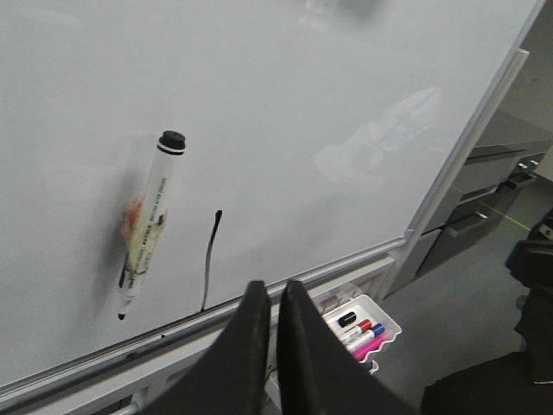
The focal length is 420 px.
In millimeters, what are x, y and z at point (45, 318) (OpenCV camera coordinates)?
(-145, 80, 268)

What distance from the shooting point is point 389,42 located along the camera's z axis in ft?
1.193

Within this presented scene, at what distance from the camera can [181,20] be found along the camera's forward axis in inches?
8.75

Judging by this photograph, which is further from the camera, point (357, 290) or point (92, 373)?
point (357, 290)

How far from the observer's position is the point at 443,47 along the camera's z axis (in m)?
0.433

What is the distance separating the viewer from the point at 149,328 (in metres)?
0.350

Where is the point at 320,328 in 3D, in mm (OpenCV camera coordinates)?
(9, 28, 87)

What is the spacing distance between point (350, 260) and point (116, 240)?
0.365 m

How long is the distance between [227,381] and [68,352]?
28.1 cm

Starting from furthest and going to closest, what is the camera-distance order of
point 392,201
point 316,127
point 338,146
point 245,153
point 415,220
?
point 415,220
point 392,201
point 338,146
point 316,127
point 245,153

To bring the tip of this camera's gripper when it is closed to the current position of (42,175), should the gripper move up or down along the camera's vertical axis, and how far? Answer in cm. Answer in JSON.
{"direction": "up", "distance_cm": 4.1}

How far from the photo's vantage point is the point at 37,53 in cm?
18.5

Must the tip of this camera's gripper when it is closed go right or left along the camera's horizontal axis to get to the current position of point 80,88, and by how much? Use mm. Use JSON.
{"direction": "left", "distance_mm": 93}

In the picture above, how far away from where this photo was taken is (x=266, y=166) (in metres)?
0.339

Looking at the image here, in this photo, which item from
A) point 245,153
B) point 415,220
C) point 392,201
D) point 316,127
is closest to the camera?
point 245,153

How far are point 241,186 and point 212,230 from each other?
4.2cm

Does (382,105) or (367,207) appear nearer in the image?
(382,105)

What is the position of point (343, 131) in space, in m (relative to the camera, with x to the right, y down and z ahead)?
(0.061, -0.054, 0.390)

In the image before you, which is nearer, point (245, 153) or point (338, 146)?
point (245, 153)

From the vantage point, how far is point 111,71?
0.212 m

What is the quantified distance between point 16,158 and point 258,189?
18.2cm

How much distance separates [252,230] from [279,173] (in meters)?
0.058

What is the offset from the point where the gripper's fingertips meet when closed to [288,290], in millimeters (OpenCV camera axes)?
(3, -8, -12)

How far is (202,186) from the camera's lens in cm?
30.0

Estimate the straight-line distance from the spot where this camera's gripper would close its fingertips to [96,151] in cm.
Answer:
15.7

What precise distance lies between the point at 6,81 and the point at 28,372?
0.201m

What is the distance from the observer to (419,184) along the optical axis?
0.609 metres
